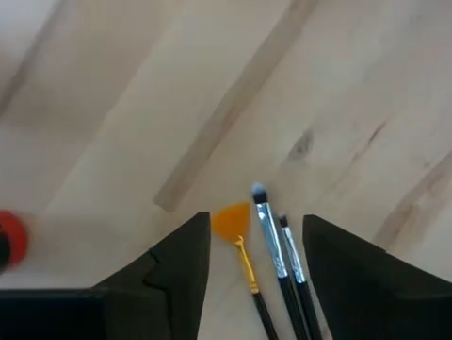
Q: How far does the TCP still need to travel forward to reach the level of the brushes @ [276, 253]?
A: 41 mm.
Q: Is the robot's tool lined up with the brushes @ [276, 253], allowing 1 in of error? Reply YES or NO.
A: NO.
